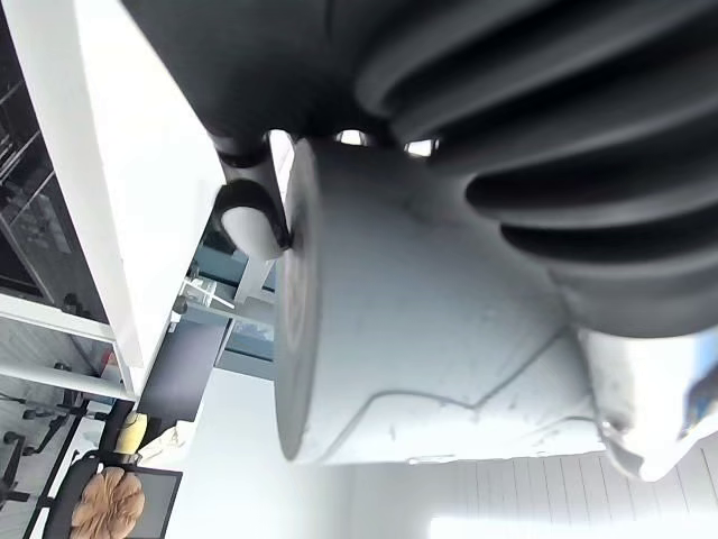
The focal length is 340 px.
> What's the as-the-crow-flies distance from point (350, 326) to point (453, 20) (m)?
Around 0.057 metres.
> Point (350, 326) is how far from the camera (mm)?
Around 76 millimetres.
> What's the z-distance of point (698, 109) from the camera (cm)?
Around 4.5 centimetres.
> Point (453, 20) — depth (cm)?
Around 4.9 centimetres.
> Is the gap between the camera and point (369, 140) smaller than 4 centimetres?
No.
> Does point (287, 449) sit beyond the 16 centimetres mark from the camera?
No.
